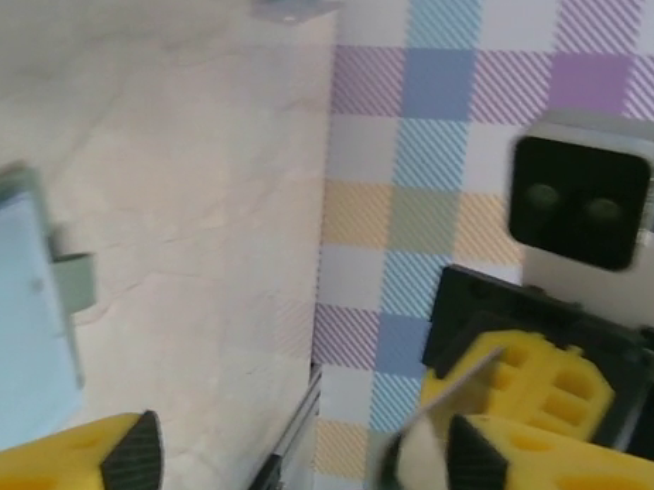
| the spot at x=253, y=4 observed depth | 39.0 centimetres |
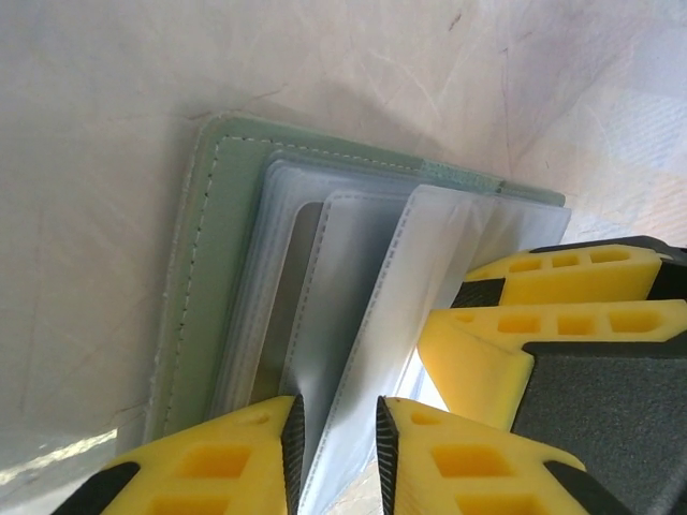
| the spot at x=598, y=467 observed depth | 9.0 centimetres |
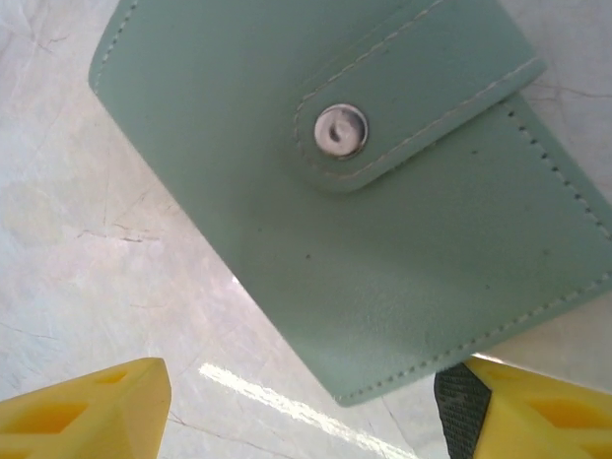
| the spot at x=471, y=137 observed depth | 6.7 centimetres |
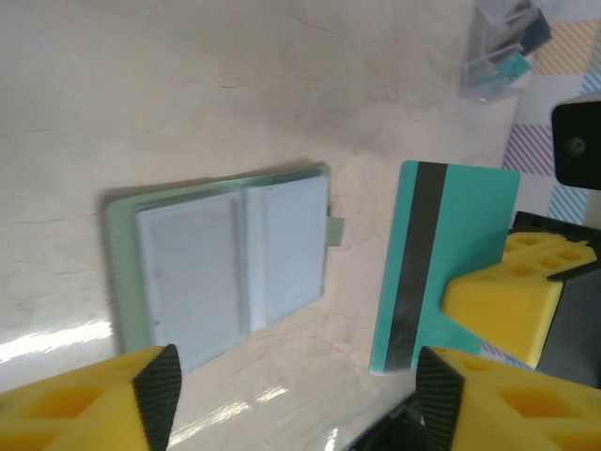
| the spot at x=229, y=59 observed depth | 18.8 centimetres |
